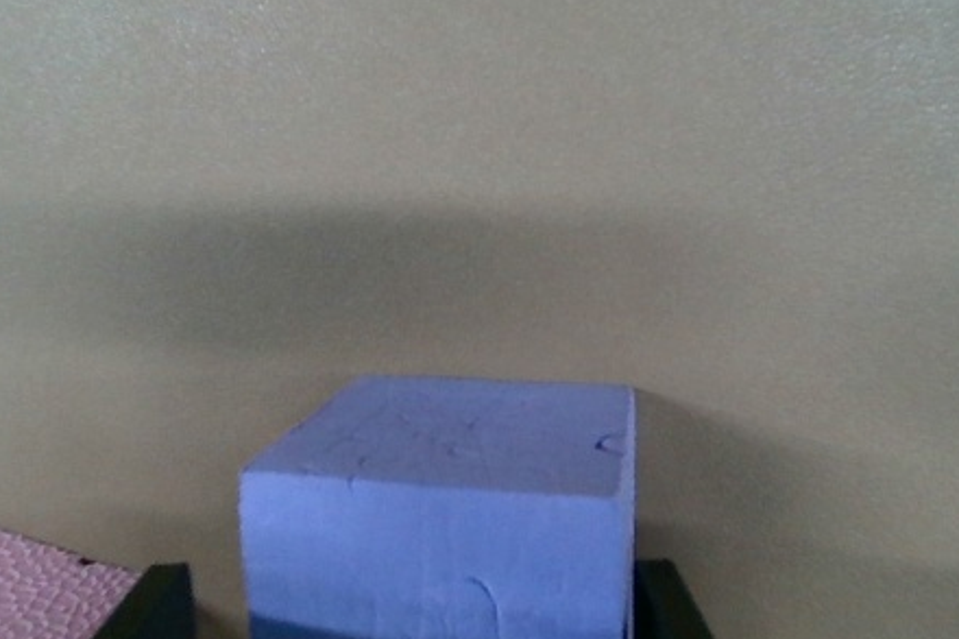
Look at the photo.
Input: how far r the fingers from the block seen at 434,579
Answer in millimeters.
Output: 41
